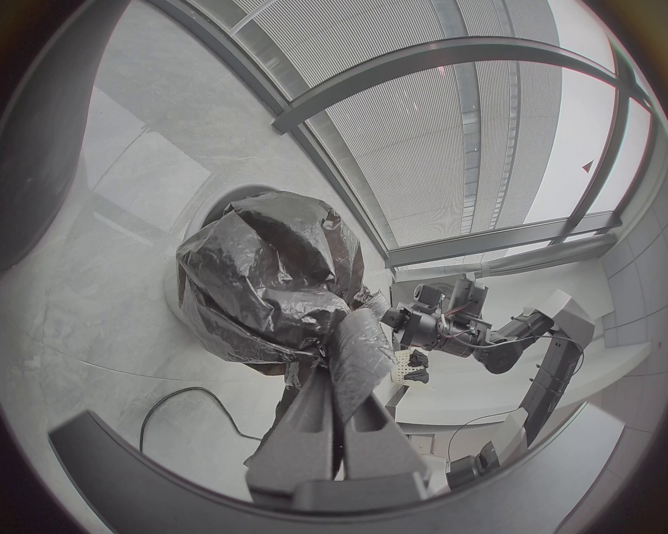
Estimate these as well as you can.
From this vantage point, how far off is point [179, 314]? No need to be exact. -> 243 mm.
